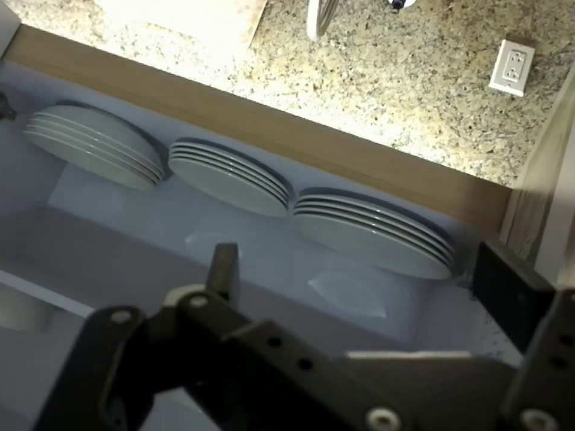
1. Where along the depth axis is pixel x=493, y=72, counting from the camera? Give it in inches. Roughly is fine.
37 inches
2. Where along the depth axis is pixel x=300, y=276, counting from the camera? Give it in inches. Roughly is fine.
33 inches
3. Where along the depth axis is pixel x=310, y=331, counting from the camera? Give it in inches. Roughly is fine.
33 inches
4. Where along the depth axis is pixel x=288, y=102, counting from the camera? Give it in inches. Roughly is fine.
37 inches
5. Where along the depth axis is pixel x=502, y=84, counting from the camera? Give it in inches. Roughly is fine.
36 inches
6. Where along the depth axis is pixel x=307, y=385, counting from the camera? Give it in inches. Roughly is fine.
3 inches
